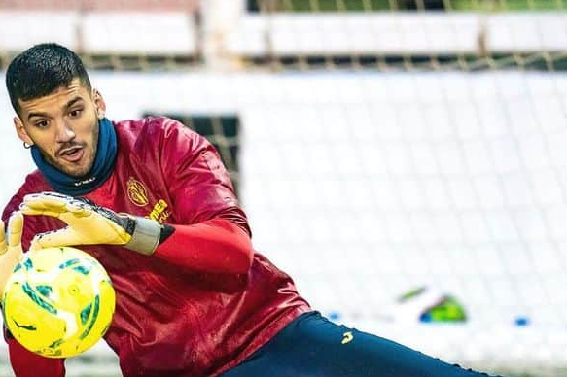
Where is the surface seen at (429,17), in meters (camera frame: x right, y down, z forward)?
(0.88, -1.04, 18.14)

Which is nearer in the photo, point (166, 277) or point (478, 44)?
point (166, 277)

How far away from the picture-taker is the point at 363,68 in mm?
17983

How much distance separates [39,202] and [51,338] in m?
0.37

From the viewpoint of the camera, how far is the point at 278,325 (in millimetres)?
8448

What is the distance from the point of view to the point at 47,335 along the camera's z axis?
754cm

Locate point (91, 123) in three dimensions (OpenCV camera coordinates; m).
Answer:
(-0.52, -0.18, 8.18)

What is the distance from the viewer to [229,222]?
7928 millimetres

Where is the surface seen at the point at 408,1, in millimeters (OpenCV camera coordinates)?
(783, -1168, 18723)

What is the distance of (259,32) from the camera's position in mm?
18355

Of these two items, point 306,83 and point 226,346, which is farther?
point 306,83

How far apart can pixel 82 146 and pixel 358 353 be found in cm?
94

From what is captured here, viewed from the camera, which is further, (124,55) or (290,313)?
(124,55)

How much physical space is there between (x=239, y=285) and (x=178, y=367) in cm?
29

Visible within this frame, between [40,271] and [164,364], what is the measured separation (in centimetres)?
85

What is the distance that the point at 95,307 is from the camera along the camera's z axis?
299 inches

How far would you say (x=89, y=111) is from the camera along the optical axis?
8169 millimetres

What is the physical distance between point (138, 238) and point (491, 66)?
33.2ft

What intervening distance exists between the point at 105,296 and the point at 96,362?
27.5 feet

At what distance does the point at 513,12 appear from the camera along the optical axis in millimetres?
18026

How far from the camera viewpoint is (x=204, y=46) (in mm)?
18279
